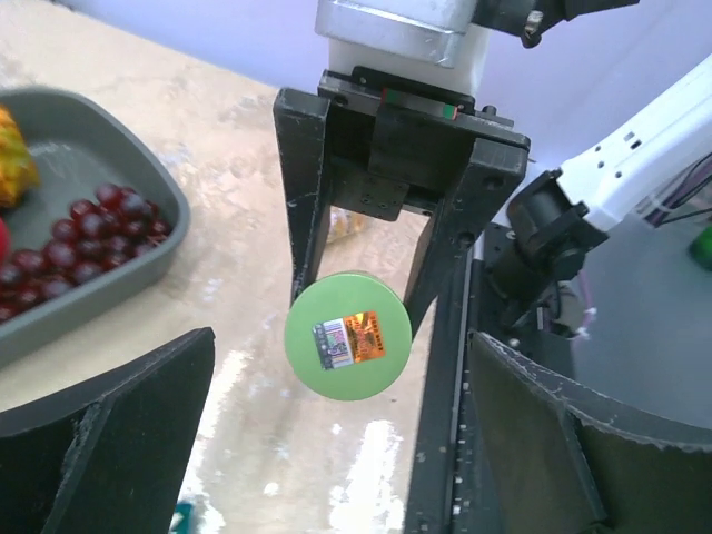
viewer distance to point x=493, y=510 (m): 0.359
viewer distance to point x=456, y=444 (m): 0.390
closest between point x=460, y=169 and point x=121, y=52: point x=460, y=169
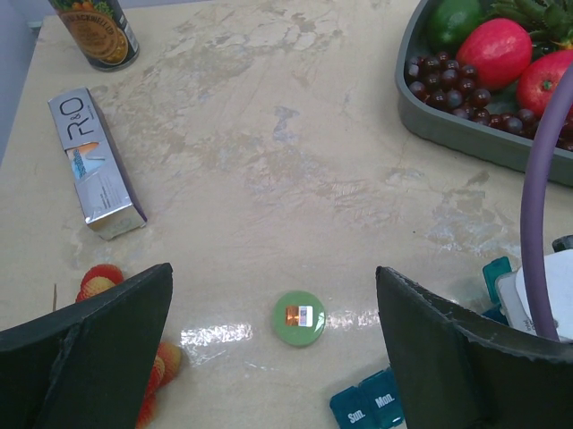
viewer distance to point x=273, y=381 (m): 0.311
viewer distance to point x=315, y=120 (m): 0.437
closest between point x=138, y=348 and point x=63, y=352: point x=63, y=352
